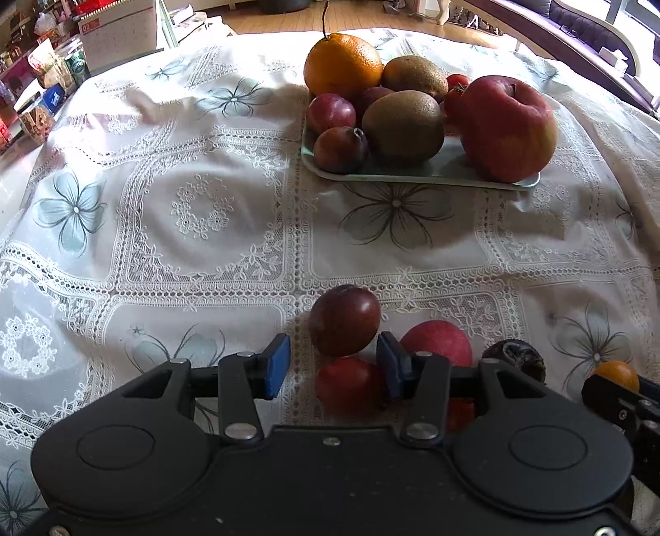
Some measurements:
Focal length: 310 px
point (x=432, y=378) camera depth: 82 millimeters
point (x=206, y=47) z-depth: 324 millimeters
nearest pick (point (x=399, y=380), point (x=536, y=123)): point (x=399, y=380)
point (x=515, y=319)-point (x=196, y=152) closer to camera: point (x=515, y=319)
